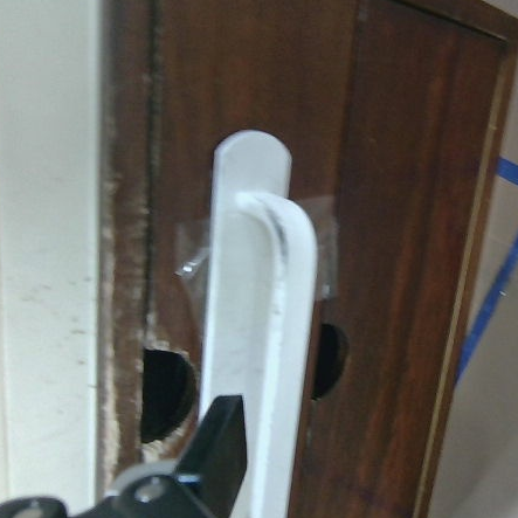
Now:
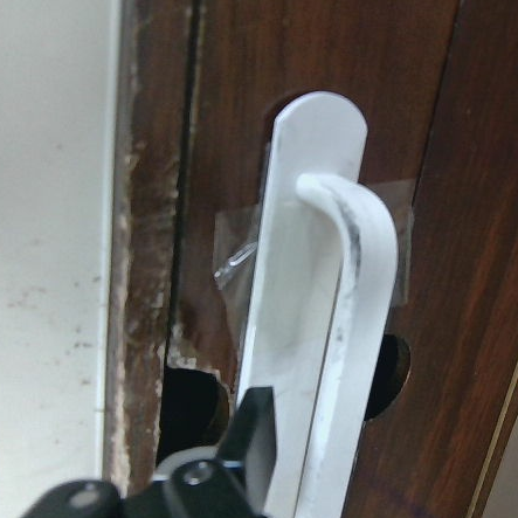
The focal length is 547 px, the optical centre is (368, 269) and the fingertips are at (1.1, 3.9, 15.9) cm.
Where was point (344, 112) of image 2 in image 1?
[270, 145]
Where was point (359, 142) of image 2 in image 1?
[285, 167]
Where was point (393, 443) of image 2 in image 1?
[340, 423]
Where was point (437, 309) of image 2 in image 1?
[367, 302]
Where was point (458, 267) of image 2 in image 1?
[381, 266]
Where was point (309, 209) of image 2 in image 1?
[247, 218]
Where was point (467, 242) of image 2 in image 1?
[386, 246]
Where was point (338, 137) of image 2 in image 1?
[267, 164]
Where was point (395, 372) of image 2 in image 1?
[337, 358]
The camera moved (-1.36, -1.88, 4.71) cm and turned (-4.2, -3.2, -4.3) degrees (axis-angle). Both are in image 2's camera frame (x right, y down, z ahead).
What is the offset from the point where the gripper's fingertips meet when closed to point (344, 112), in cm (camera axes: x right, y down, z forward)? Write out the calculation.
Match in image 1: (270, 145)
Lens distortion: small
Corrected for the turn = (270, 145) rotated by (4.2, 3.2, 4.3) degrees = (311, 97)
Shift in x = 311 − 344 = -33 px
Pixels from centre = 311 − 368 = -57 px
Depth = (focal length × move right − pixels from centre × move ahead) ÷ shift = (547 × (-1.36) − (-57) × 4.71) ÷ (-33) = (-743.92 − (-268.47)) ÷ (-33) = -475.45 ÷ (-33) = 14.4 cm
Right of the camera = (x − centre x) × depth ÷ focal length = (344 − 368) × 14.4 ÷ 547 = -0.6 cm
Down from the camera = (y − centre y) × depth ÷ focal length = (112 − 269) × 14.4 ÷ 547 = -4.1 cm
From the fingertips = (right, down, depth) − fingertips = (-0.6, -4.1, 14.4) − (1.1, 3.9, 15.9) = (-1.7, -8.0, -1.5) cm
Between the fingers? no
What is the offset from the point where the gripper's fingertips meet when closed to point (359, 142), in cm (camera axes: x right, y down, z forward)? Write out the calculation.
Match in image 1: (285, 167)
Lens distortion: small
Corrected for the turn = (285, 167) rotated by (4.2, 3.2, 4.3) degrees = (324, 121)
Shift in x = 324 − 359 = -35 px
Pixels from centre = 324 − 368 = -44 px
Depth = (focal length × move right − pixels from centre × move ahead) ÷ shift = (547 × (-1.36) − (-44) × 4.71) ÷ (-35) = (-743.92 − (-207.24)) ÷ (-35) = -536.68 ÷ (-35) = 15.3 cm
Right of the camera = (x − centre x) × depth ÷ focal length = (359 − 368) × 15.3 ÷ 547 = -0.3 cm
Down from the camera = (y − centre y) × depth ÷ focal length = (142 − 269) × 15.3 ÷ 547 = -3.6 cm
From the fingertips = (right, down, depth) − fingertips = (-0.3, -3.6, 15.3) − (1.1, 3.9, 15.9) = (-1.4, -7.5, -0.6) cm
Between the fingers? no
